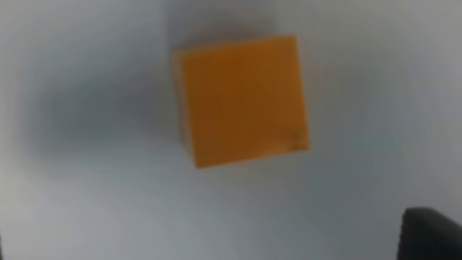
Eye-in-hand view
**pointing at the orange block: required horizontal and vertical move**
0.8 in right, then 0.3 in up

